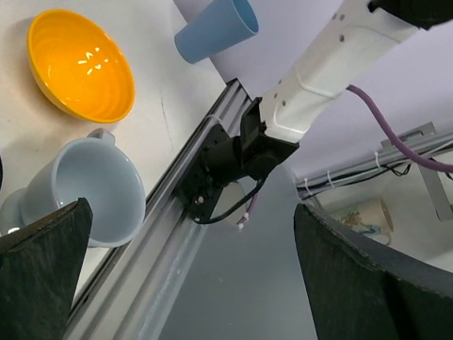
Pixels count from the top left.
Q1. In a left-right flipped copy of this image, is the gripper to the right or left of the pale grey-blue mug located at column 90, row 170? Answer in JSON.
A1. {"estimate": "left"}

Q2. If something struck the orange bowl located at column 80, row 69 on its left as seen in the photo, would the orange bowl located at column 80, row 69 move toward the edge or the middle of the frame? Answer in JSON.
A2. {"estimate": "the middle"}

